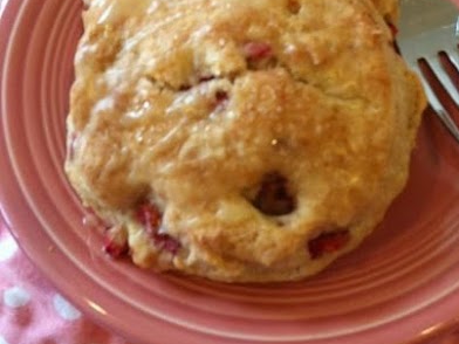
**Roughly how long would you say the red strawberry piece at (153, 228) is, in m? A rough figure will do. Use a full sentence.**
Measured end to end, the red strawberry piece at (153, 228) is approximately 0.02 metres.

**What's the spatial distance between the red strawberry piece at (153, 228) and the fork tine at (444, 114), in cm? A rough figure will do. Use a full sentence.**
In the real scene, the red strawberry piece at (153, 228) and the fork tine at (444, 114) are separated by 11 centimetres, point to point.

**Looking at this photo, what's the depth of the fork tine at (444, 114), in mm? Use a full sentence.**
From the viewpoint of this photo, the fork tine at (444, 114) is 472 millimetres away.

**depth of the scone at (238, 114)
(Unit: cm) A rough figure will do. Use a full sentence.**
The estimated depth of the scone at (238, 114) from the camera is 43 centimetres.

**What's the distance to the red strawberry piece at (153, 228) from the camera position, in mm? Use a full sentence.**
The z-distance from the camera to the red strawberry piece at (153, 228) is 437 millimetres.

